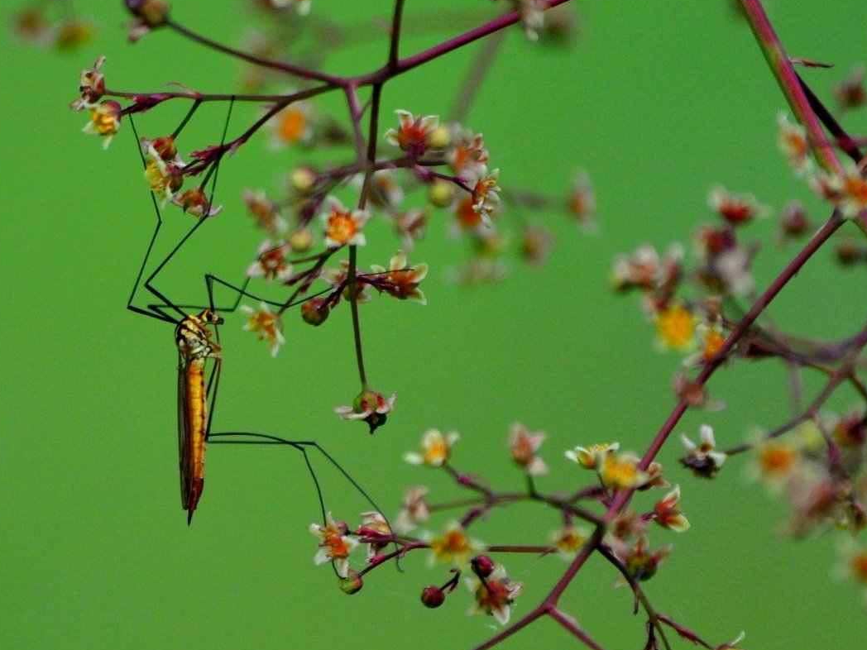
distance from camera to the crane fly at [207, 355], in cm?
It's about 13 cm away.

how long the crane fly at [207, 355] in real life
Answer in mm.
It's 37 mm long.

